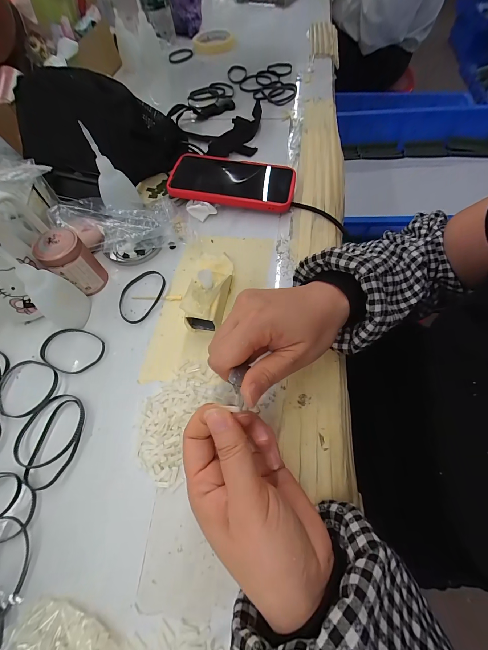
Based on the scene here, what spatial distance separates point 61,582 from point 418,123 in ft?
3.29

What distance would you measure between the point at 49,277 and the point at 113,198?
141mm

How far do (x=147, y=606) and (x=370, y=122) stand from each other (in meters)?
0.91

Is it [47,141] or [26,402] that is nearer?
[26,402]

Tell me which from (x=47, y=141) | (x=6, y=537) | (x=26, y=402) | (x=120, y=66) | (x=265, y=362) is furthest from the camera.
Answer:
(x=120, y=66)

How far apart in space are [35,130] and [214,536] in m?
0.52

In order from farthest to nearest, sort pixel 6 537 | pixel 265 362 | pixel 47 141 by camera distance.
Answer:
pixel 47 141
pixel 6 537
pixel 265 362

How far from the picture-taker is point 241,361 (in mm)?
187

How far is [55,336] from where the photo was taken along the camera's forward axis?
291mm

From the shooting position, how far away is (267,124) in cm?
46.8

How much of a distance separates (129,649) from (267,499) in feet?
0.51

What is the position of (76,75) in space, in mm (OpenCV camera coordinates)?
(-209, -311, 333)

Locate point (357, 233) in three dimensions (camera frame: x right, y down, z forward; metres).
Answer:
(0.213, -0.172, 0.504)

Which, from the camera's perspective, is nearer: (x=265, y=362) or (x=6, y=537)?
(x=265, y=362)

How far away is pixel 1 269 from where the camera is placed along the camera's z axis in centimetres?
24.5

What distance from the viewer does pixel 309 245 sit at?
33.2cm

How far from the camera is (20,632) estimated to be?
18.0 cm

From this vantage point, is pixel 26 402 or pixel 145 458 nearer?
pixel 145 458

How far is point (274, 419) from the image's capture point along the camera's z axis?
0.795 feet

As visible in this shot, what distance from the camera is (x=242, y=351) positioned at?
186mm

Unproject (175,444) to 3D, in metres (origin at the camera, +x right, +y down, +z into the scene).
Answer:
(-0.059, 0.103, 0.230)

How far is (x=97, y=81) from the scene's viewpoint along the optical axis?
13.43 inches

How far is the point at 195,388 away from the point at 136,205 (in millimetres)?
258
